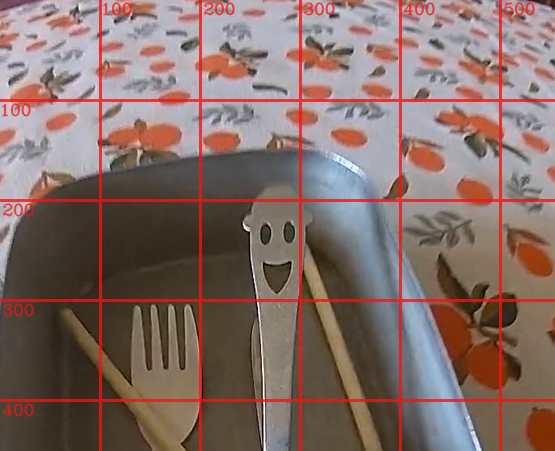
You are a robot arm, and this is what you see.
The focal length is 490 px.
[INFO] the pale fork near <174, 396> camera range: 6 inches
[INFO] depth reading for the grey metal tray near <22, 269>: 6 inches
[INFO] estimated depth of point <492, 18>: 20 inches
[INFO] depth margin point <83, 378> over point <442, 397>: 2 inches
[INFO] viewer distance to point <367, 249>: 7 inches
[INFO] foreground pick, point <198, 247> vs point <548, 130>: point <198, 247>
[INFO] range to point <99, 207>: 7 inches
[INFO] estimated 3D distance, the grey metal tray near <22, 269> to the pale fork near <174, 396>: 3 inches
